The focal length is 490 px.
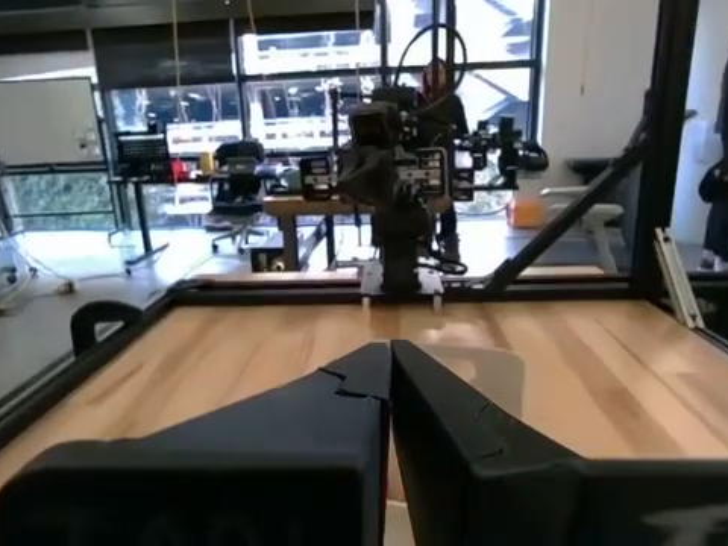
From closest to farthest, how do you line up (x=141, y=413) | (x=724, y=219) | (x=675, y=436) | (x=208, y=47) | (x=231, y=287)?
(x=675, y=436) → (x=141, y=413) → (x=231, y=287) → (x=724, y=219) → (x=208, y=47)

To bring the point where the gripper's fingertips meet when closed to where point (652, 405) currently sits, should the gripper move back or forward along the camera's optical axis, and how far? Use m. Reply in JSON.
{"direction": "forward", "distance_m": 0.360}

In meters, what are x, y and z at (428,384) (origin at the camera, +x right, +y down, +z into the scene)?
(0.010, 0.018, 0.081)

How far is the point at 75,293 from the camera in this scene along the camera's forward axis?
3557mm

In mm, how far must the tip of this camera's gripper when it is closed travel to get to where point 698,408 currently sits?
477

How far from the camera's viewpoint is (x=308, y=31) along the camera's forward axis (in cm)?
434.7

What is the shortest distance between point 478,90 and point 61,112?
3.981 m

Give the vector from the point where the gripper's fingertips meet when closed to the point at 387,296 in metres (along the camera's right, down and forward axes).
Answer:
(0.030, 0.016, 0.647)

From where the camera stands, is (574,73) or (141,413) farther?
(574,73)

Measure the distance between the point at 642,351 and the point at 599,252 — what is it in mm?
1326

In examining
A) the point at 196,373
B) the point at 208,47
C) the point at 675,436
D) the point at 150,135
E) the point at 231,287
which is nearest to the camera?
the point at 675,436

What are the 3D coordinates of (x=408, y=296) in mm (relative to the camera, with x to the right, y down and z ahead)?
(67, 36, 757)

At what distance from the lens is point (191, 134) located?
4527 mm

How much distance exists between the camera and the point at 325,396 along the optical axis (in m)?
0.075

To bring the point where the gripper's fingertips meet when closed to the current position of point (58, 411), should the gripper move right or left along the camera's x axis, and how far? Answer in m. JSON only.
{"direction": "left", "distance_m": 0.315}

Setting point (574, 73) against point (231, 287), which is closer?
point (231, 287)

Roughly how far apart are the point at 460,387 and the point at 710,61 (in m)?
4.549

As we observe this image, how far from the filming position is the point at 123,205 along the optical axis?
4.682m

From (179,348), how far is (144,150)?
4.011 m

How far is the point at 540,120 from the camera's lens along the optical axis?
4.433 metres

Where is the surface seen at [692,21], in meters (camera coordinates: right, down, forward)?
(0.421, -0.322, 0.648)

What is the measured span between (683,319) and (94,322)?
2.591ft

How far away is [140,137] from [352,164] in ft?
13.562

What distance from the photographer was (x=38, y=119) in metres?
4.583

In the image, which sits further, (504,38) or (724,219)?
(504,38)

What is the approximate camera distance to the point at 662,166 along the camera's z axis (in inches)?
27.40

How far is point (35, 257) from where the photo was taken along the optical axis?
4.238 meters
